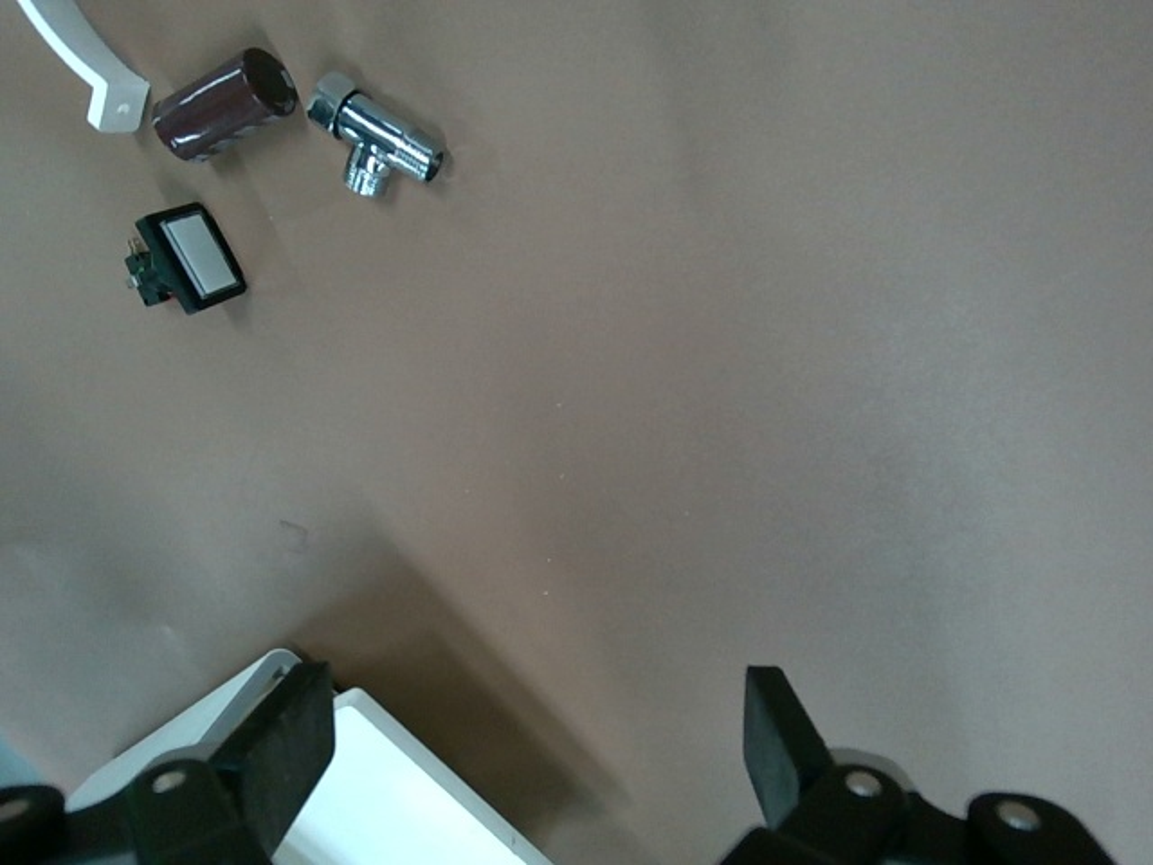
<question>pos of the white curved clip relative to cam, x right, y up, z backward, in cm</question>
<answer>(-21.8, 16.5, -32.5)</answer>
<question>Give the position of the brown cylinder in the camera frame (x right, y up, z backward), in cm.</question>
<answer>(-14.5, 14.9, -29.8)</answer>
